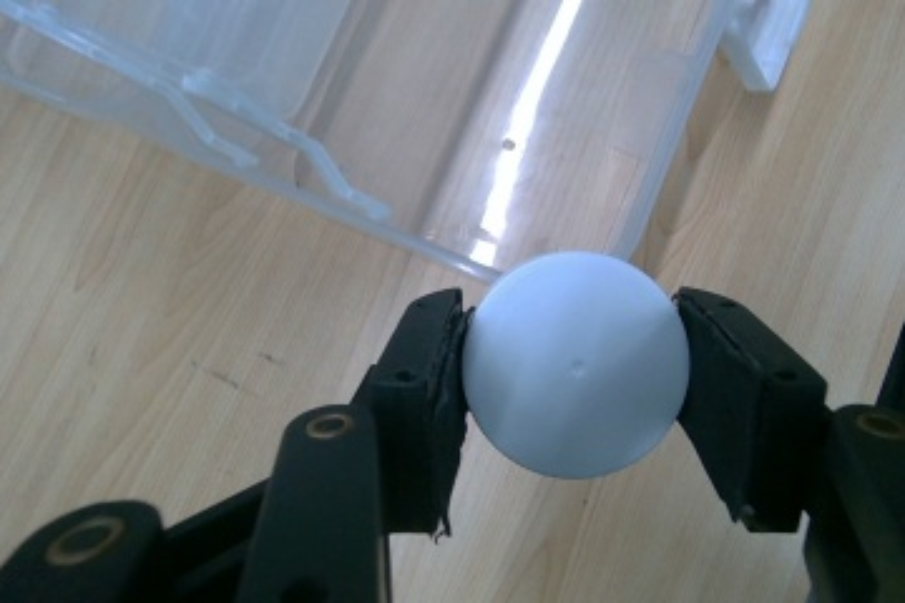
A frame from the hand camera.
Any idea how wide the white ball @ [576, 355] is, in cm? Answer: To fit around the white ball @ [576, 355], the fingers should spread 3.7 centimeters.
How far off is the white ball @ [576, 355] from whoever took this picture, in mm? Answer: Relative to the camera, the white ball @ [576, 355] sits at a depth of 88 millimeters.
